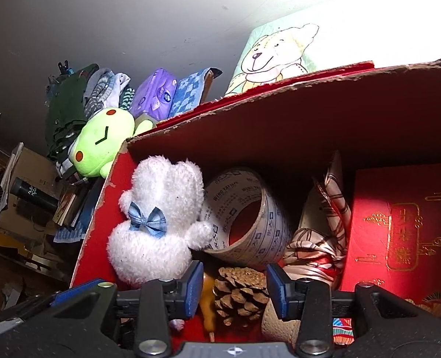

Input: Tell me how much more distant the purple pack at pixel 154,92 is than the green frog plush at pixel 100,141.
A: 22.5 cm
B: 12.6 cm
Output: B
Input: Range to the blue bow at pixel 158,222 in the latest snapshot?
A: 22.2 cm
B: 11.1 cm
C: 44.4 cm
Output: A
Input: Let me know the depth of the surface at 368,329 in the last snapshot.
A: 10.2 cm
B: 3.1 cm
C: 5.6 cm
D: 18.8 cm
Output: C
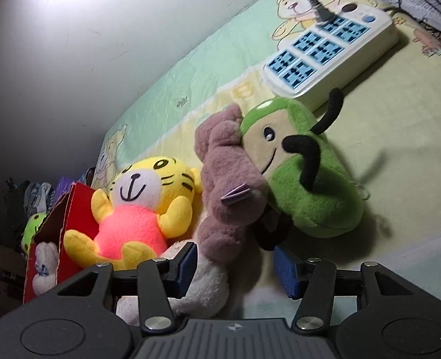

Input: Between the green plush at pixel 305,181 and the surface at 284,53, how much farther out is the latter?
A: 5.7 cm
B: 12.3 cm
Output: B
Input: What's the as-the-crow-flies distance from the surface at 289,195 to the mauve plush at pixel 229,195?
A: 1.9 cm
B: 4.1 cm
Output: B
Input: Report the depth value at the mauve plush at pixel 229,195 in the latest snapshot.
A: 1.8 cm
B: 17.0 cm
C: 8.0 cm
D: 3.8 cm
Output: B
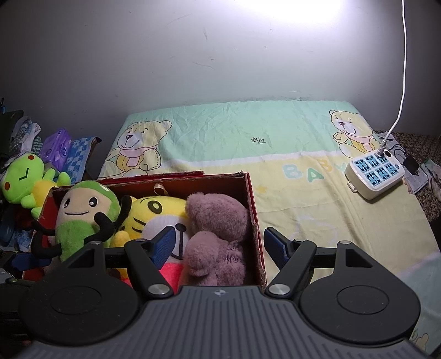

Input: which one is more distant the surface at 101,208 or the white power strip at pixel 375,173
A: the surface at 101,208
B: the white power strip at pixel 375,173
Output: B
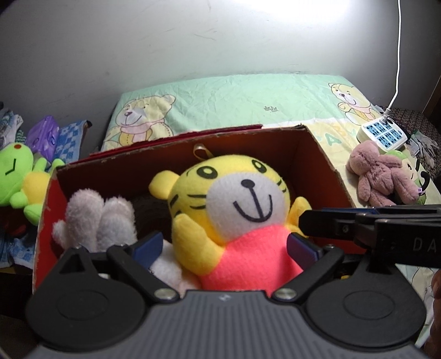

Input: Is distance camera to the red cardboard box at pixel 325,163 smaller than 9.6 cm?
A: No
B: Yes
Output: A
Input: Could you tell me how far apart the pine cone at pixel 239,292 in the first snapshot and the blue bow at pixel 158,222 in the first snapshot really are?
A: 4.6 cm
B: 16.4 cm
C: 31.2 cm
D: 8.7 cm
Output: D
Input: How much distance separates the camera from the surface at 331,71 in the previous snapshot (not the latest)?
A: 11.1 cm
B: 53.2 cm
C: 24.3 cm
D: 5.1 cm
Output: B
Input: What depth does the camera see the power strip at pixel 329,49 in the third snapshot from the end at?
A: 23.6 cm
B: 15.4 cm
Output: A
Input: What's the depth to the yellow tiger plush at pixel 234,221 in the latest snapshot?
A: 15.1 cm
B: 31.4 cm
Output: A
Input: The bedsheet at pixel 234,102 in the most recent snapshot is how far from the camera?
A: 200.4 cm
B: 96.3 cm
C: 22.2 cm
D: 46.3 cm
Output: D
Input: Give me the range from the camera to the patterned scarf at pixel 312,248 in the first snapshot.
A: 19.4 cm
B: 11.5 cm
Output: A
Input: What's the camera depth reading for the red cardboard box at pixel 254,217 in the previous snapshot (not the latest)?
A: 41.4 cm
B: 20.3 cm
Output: B
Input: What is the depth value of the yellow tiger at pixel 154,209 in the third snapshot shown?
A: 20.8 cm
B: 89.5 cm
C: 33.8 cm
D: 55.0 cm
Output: A
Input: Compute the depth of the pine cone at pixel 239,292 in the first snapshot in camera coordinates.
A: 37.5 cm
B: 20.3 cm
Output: B
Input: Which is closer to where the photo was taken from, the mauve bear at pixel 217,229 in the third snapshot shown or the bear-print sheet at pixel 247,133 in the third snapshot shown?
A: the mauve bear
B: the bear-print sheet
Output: A
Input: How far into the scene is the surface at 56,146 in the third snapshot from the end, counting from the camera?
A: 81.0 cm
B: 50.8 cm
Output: A
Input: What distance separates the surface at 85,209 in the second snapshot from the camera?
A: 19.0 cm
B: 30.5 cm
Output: B
